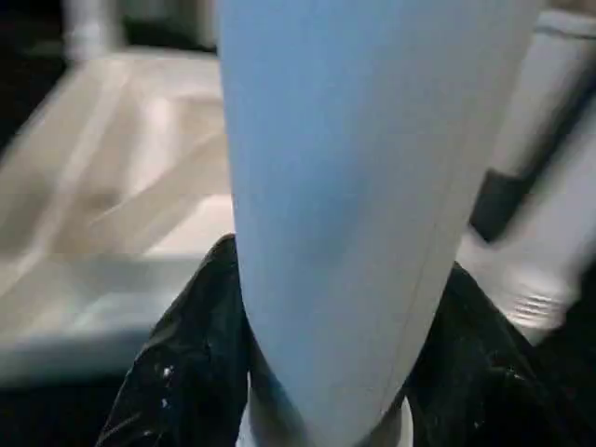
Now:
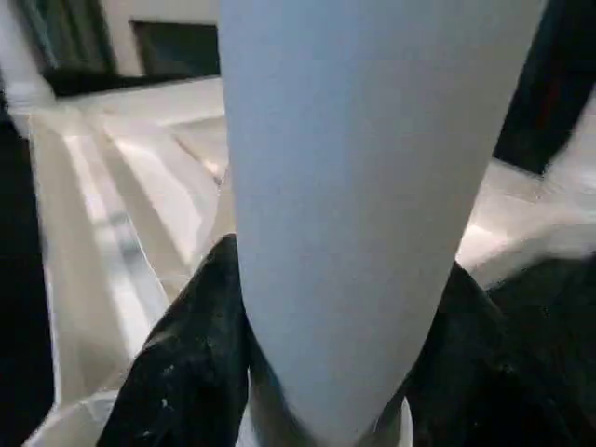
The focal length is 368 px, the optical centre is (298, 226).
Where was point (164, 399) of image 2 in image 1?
on the gripper
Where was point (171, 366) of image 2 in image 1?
on the gripper
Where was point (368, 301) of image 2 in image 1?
out of view
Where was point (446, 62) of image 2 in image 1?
out of view
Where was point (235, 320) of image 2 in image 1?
on the gripper
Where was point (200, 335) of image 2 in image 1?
on the gripper
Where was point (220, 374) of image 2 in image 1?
on the gripper
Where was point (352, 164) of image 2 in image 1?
out of view
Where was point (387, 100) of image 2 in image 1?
out of view
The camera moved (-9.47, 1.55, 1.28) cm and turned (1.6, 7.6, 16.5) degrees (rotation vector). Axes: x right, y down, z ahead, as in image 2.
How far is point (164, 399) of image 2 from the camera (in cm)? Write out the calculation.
In image 1: it moves with the camera, so can't triangulate
Depth by eye: about 5.3 cm
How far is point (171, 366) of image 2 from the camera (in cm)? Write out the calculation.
In image 1: it moves with the camera, so can't triangulate
Depth by eye: about 5.6 cm
